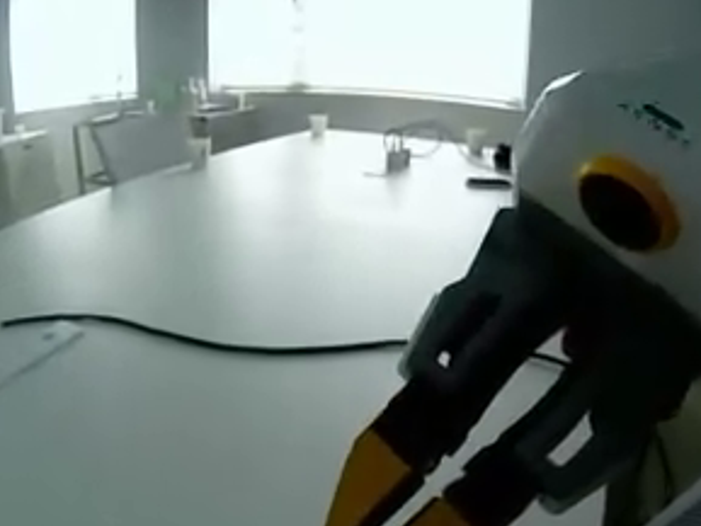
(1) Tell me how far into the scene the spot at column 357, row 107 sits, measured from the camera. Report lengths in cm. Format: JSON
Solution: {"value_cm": 272.8}
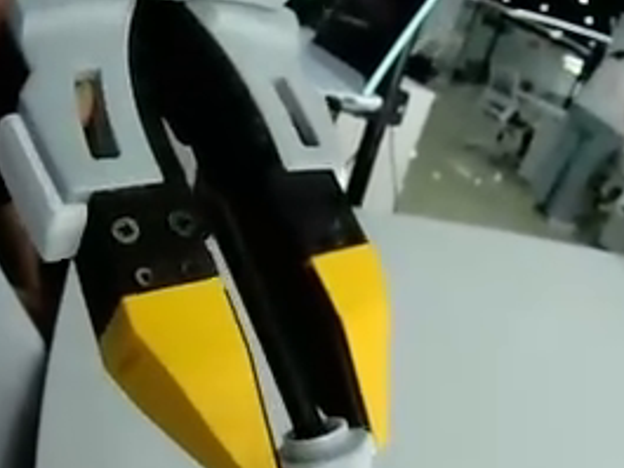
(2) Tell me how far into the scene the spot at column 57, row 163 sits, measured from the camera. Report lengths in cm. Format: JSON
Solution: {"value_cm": 8.7}
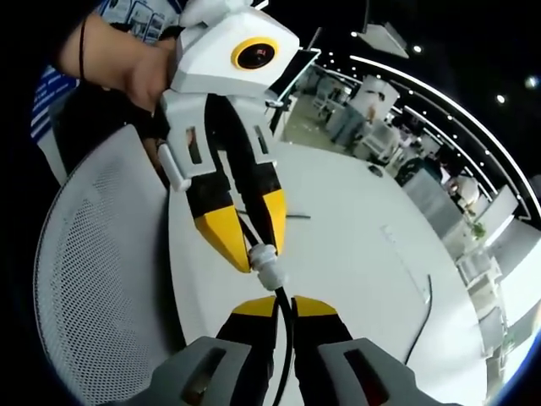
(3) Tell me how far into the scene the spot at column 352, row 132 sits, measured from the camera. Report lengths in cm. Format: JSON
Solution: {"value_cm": 313.1}
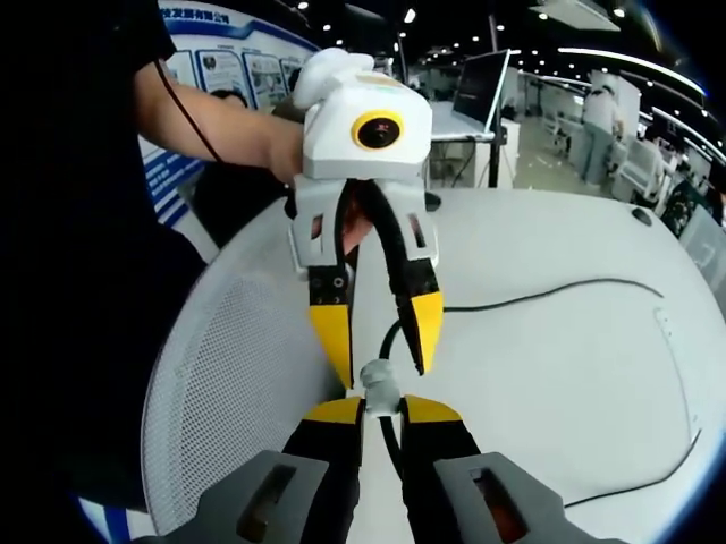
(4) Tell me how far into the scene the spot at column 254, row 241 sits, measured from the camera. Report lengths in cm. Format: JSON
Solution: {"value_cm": 25.7}
